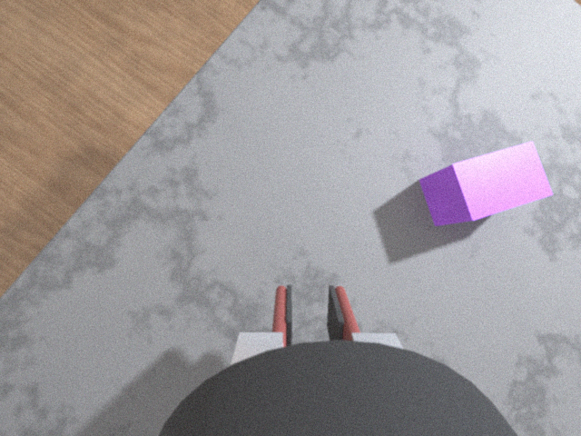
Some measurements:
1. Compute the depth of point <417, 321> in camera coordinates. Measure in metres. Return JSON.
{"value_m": 0.194}
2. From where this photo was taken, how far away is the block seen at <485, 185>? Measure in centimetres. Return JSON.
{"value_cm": 17.2}
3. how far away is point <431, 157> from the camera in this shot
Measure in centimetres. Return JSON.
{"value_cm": 21.0}
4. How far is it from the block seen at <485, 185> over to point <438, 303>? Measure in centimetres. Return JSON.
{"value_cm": 8.3}
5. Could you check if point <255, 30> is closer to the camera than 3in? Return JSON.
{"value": false}
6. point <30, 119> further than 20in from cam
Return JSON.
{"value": true}
